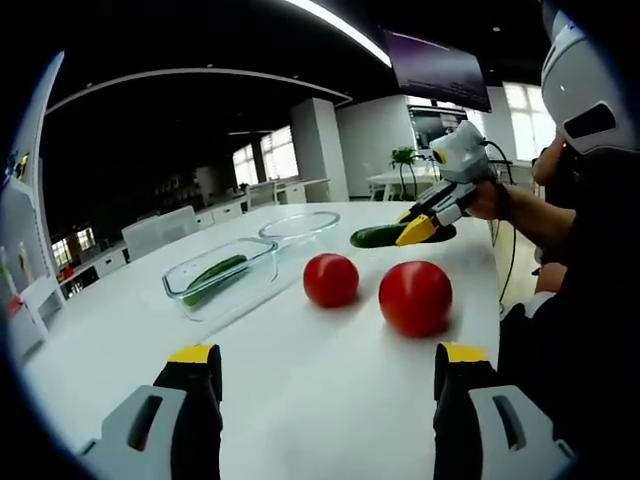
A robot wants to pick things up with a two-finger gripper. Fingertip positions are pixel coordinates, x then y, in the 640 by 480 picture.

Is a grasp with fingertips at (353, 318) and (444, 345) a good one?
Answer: No

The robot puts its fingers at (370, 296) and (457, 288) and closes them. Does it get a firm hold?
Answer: Yes

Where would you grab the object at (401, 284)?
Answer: [[372, 294], [459, 302]]

